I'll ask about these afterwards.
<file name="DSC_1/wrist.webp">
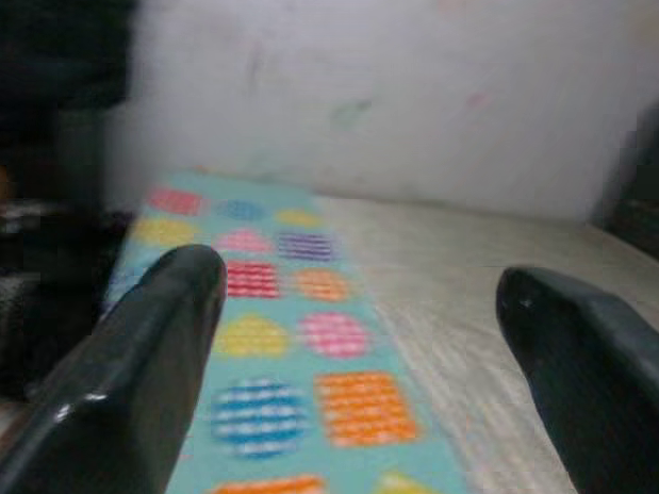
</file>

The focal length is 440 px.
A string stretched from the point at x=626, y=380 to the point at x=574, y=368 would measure 0.012 m.
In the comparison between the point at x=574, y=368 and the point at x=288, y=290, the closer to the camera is the point at x=574, y=368.
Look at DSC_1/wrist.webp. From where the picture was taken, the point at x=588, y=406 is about 0.070 m away.
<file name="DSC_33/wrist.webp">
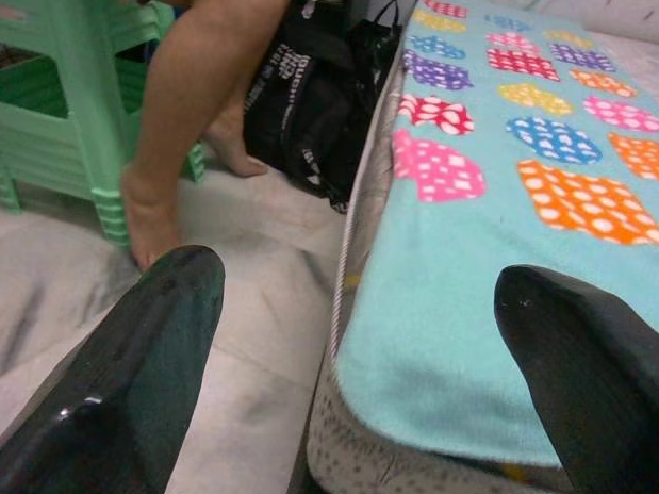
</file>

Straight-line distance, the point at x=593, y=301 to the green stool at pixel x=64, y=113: 0.933 m.
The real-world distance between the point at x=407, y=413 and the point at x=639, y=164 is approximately 0.520 m.
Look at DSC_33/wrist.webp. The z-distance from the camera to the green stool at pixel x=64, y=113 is 0.799 m.
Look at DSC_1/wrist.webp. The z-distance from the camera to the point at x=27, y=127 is 0.866 m.
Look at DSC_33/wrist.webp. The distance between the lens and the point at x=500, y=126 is 0.604 m.
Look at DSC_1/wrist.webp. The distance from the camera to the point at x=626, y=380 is 0.062 m.
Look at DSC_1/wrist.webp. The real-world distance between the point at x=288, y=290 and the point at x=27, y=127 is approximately 0.605 m.
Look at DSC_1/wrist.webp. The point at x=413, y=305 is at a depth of 0.934 m.
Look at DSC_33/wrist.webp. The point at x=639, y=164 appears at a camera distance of 0.574 m.
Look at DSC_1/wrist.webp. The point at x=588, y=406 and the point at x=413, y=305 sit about 0.881 m from each other.
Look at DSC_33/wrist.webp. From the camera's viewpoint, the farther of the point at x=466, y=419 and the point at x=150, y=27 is the point at x=150, y=27.
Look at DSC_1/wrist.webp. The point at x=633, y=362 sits 0.062 m from the camera.
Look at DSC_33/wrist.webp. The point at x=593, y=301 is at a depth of 0.073 m.
